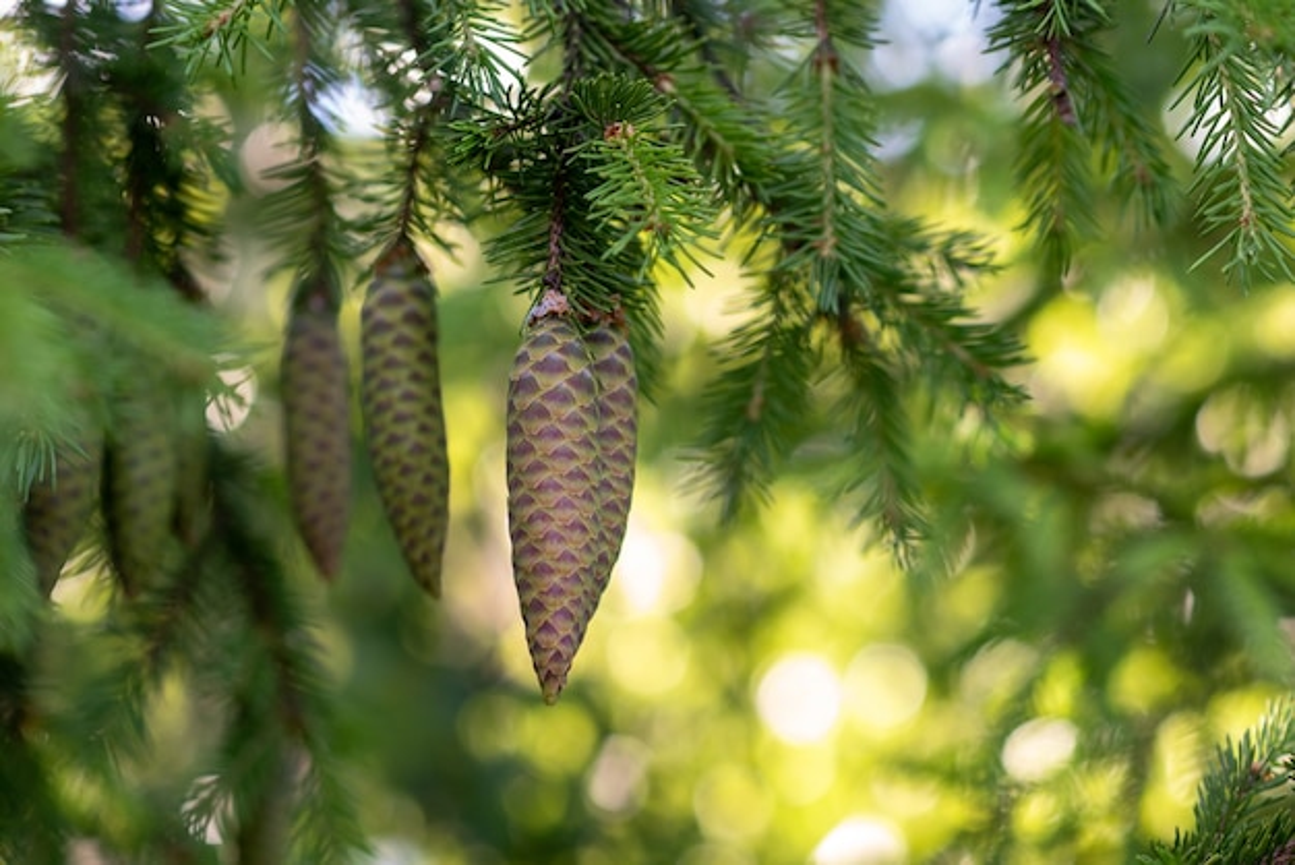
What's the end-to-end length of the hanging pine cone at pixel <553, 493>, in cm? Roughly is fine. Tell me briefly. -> Around 12 cm, longest side.
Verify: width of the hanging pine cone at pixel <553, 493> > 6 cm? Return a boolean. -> false
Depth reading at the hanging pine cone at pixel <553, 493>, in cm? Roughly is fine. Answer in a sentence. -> It's about 61 cm away.
